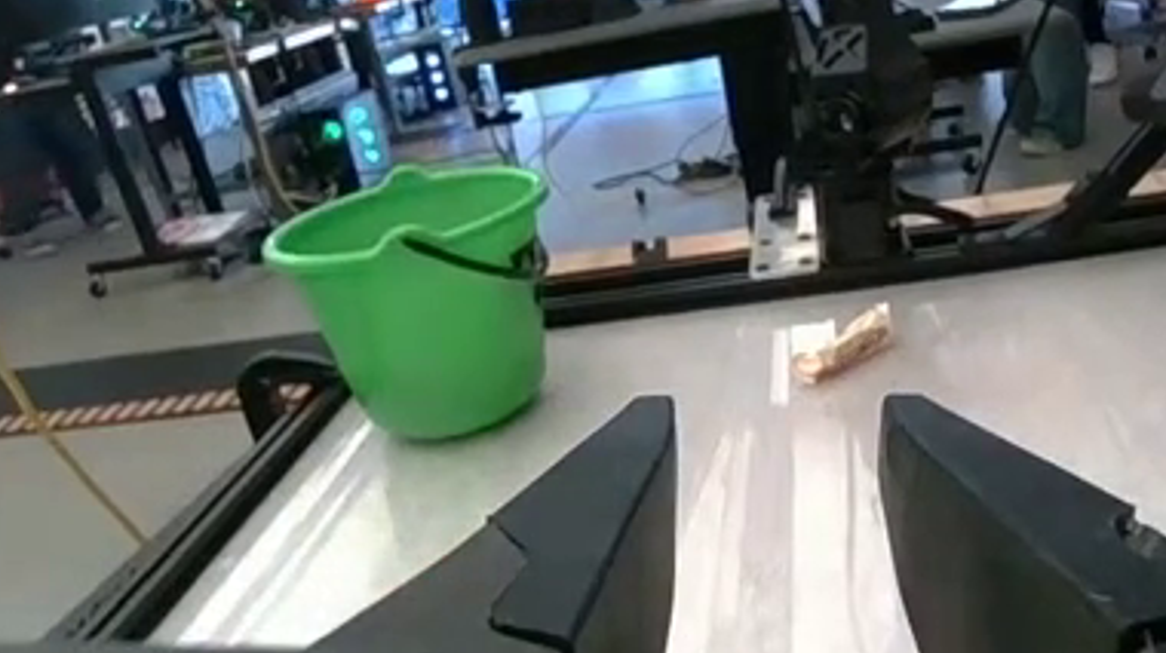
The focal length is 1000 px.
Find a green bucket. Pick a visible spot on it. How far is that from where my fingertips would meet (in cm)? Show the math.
Where the fingertips would meet: pixel (788, 457), depth ~ 11.0 cm
Green bucket: pixel (412, 259), depth ~ 52.6 cm
Ahead = object depth - fingertip depth = 52.6 - 11.0 = 41.6 cm
Right of the fingertips ~ -16.0 cm
Down from the fingertips ~ -3.2 cm
Straight-line distance = sqrt(ahead**2 + right**2 + down**2) = sqrt(41.6**2 + (-16.0)**2 + (-3.2)**2) = 44.7 cm
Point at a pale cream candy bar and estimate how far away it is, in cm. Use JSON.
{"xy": [860, 338], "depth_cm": 59.8}
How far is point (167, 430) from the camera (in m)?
2.698
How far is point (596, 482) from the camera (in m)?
0.082
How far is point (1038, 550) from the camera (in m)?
0.070
